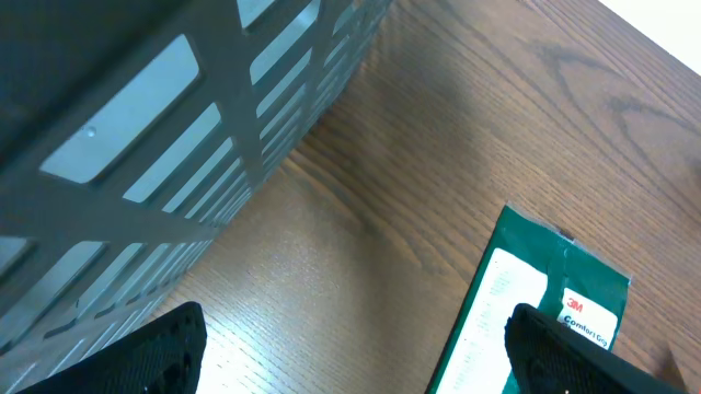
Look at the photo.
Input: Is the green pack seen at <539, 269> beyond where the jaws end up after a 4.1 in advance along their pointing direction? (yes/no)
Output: Yes.
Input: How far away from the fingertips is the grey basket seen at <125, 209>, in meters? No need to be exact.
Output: About 0.06 m from the grey basket seen at <125, 209>.
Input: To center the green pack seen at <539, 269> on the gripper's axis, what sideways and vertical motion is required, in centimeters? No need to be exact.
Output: Aligning the claw with the green pack seen at <539, 269> in the gripper's own frame takes 16 cm right and 12 cm down.
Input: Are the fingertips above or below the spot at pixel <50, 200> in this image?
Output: The fingertips appear below the spot at pixel <50, 200> in the image.
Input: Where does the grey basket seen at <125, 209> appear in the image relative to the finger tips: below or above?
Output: The grey basket seen at <125, 209> appears above the finger tips in the image.
